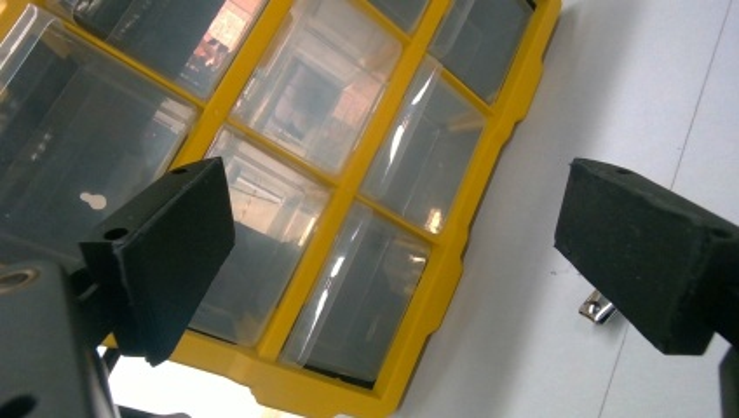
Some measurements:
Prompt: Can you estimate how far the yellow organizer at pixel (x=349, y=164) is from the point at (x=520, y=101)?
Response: 165 mm

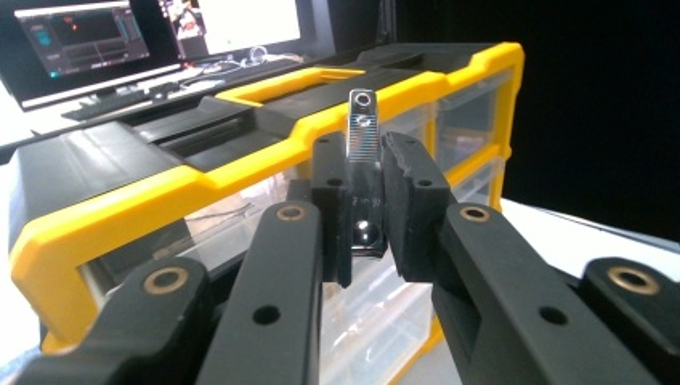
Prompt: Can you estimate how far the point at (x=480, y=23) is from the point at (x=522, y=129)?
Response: 340 mm

